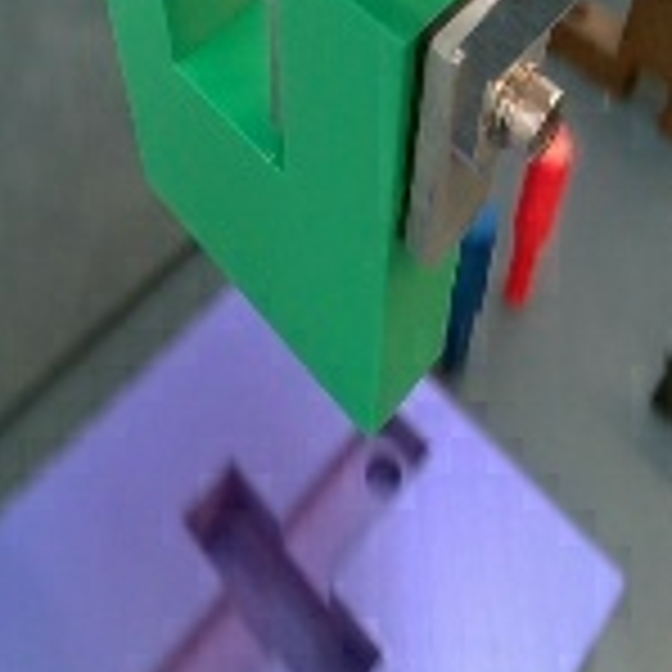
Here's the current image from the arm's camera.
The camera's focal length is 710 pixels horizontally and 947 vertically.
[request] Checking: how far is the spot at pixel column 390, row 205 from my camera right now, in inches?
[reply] 5.4 inches
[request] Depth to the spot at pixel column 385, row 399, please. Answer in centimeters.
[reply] 18.2 centimeters
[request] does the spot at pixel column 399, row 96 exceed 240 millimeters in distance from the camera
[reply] no
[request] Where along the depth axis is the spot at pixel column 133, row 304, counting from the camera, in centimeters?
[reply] 46.5 centimeters
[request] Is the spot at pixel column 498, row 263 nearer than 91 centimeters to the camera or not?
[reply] yes
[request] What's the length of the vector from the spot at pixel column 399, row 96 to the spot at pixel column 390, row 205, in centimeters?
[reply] 2.1 centimeters
